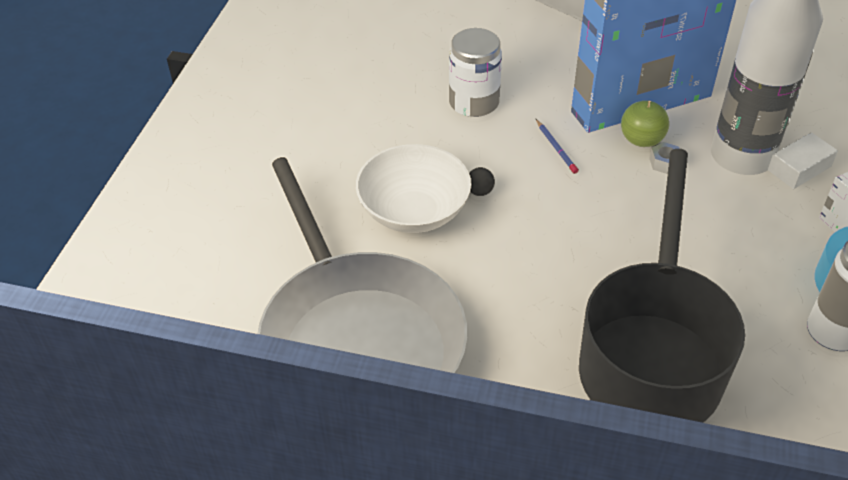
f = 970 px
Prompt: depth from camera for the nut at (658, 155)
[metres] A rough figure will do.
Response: approx. 1.3 m

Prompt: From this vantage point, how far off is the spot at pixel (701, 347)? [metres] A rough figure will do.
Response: approx. 1.1 m

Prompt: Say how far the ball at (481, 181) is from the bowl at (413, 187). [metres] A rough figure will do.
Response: approx. 0.1 m

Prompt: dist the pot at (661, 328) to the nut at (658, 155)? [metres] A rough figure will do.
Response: approx. 0.3 m

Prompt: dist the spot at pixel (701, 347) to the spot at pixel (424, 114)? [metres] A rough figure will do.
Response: approx. 0.5 m

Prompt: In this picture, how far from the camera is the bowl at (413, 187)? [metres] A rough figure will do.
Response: approx. 1.3 m

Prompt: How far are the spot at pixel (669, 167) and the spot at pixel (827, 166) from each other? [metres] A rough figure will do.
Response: approx. 0.3 m

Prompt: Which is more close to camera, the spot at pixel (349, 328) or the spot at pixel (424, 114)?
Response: the spot at pixel (349, 328)

